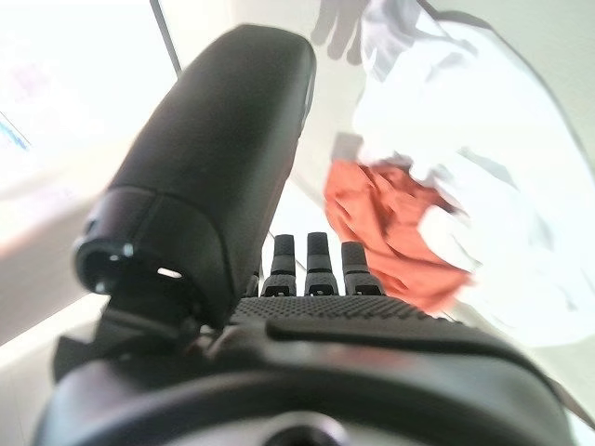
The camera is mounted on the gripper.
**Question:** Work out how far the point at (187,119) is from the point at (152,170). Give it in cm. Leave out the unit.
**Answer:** 1.4

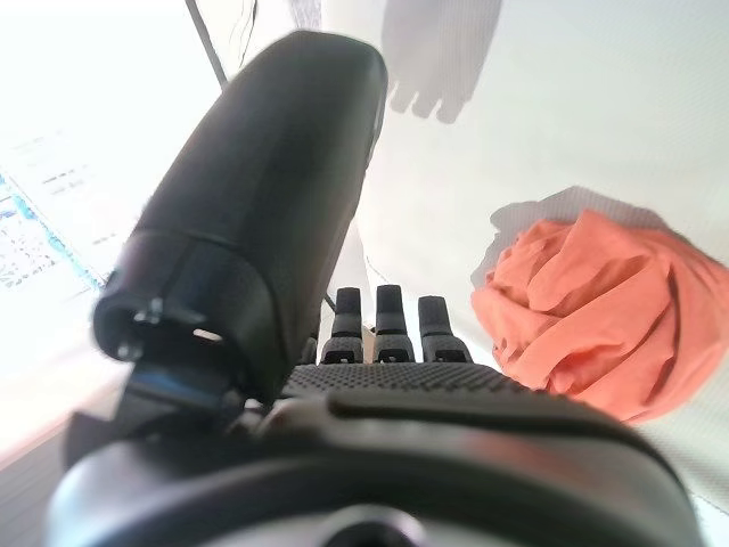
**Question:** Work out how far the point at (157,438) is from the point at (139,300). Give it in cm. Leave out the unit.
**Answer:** 2.0

